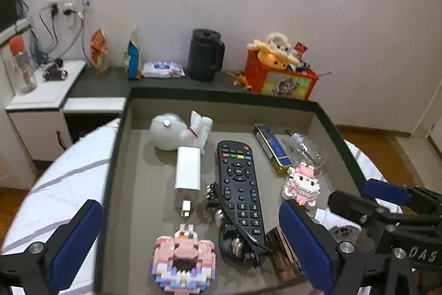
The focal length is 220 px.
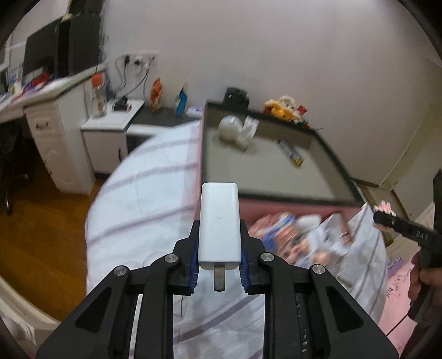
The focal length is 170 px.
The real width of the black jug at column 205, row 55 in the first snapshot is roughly 16 centimeters.
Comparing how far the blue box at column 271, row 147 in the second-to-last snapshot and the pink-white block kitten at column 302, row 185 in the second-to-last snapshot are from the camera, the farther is the blue box.
